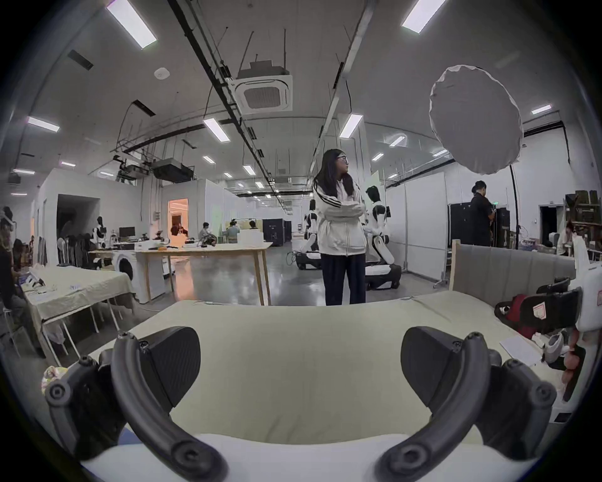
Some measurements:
Would you say the spot at column 451, row 302 lies more than 0.56 metres from where the camera is? Answer yes or no.
Answer:
yes
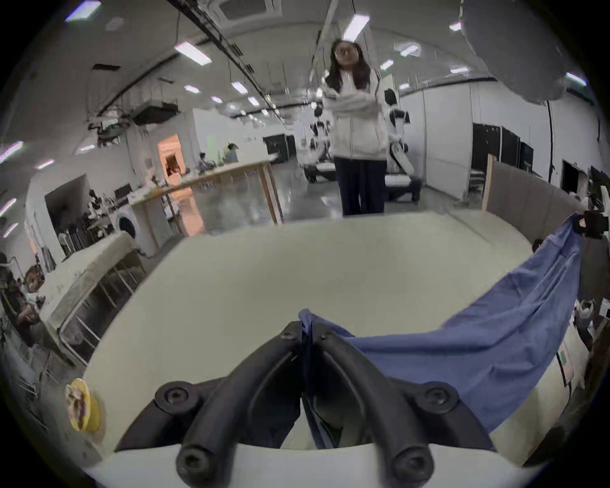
Would you say the spot at column 319, row 191 lies more than 6 metres from where the camera is? Answer yes or no.
Answer:
no
